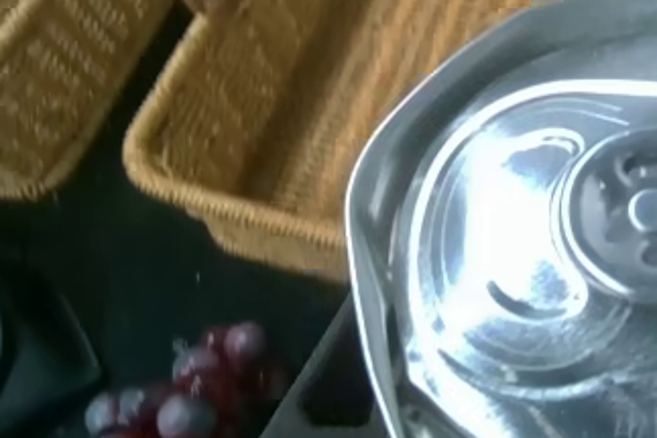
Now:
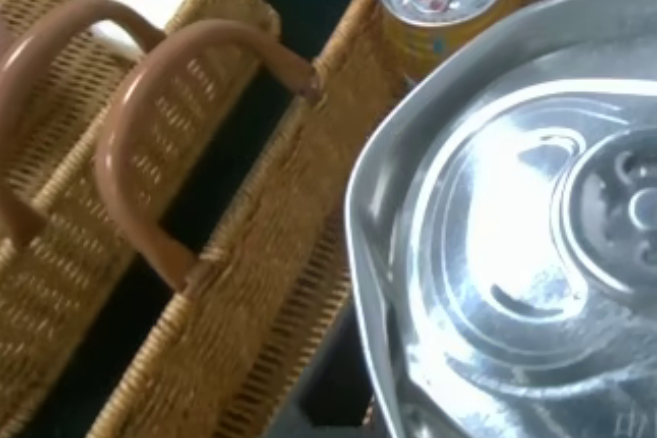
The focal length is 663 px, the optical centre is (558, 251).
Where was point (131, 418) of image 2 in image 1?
[166, 122]
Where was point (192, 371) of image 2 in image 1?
[217, 97]
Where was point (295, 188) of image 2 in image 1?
out of view
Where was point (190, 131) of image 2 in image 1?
out of view
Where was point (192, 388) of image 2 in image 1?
[218, 115]
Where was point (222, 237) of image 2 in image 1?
out of view
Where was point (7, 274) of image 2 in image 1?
[39, 17]
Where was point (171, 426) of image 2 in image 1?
[202, 145]
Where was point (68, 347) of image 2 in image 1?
[100, 110]
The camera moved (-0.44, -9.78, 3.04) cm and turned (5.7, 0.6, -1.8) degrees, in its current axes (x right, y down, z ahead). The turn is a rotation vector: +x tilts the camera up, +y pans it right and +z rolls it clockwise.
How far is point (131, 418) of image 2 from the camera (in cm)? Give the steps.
Same point in image 1: (166, 122)
Lens distortion: small
Corrected for the turn = (166, 122) rotated by (-5.7, -0.6, 1.8) degrees = (166, 177)
Parallax in y = 177 - 418 = -241 px
Pixels from centre = 177 - 251 = -74 px
Depth = (focal length * move down - pixels from centre * move ahead) / parallax = (663 * (-9.78) - (-74) * 3.04) / (-241) = (-6484.14 - (-224.96)) / (-241) = -6259.18 / (-241) = 26.0 cm
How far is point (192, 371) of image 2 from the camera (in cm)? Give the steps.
Same point in image 1: (217, 97)
Lens distortion: small
Corrected for the turn = (217, 97) rotated by (-5.7, -0.6, 1.8) degrees = (219, 154)
Parallax in y = 154 - 371 = -217 px
Pixels from centre = 154 - 251 = -97 px
Depth = (focal length * move down - pixels from centre * move ahead) / parallax = (663 * (-9.78) - (-97) * 3.04) / (-217) = (-6484.14 - (-294.88)) / (-217) = -6189.26 / (-217) = 28.5 cm
